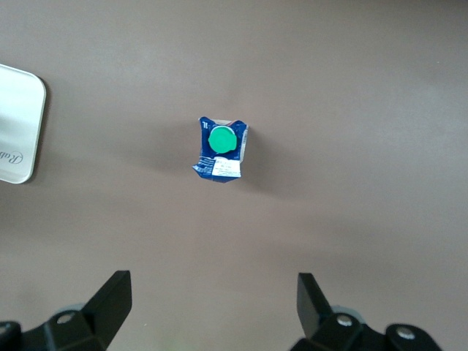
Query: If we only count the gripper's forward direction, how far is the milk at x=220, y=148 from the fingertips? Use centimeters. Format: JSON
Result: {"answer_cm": 19.8}
